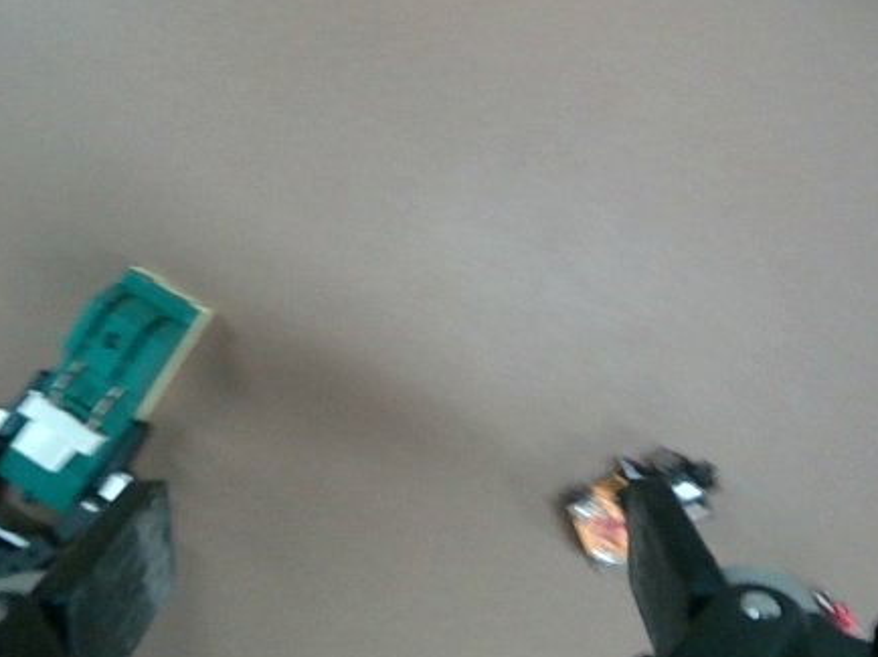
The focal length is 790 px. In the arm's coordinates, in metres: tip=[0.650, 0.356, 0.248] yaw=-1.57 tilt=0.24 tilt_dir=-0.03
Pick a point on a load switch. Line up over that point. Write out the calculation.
Load switch: at (124, 346)
Going straight down, the gripper lands at: (423, 390)
Error right in the image ≈ -0.141 m
Error up in the image ≈ 0.026 m
Image right, in the arm's axes = (cos(yaw), sin(yaw)) = (cos(-1.57), sin(-1.57)) = (0.001, -1.000)
Image up, in the arm's axes = (-sin(yaw), cos(yaw)) = (1.000, 0.001)
Move = error right * image right + error up * image up = -0.141 * (0.001, -1.000) + 0.026 * (1.000, 0.001) = (0.026, 0.141) m
Target = tip + move = (0.650, 0.356) + (0.026, 0.141) = (0.676, 0.497) m
Length of the move = sqrt(0.026^2 + 0.141^2) = 0.143 m
Already lined up (within 0.02 m)? 0.143 >= 0.02, so no
